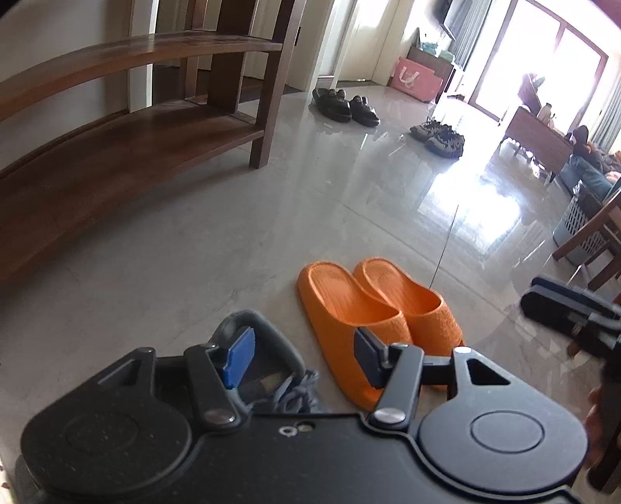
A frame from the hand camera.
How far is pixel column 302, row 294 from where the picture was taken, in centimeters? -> 38.8 centimeters.
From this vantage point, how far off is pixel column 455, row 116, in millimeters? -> 1817 millimeters.
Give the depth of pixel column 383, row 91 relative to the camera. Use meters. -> 1.596 meters.
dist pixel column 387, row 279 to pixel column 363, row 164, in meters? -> 0.410 meters.
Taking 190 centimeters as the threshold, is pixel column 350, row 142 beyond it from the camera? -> No.
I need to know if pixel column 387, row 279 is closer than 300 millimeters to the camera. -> No.
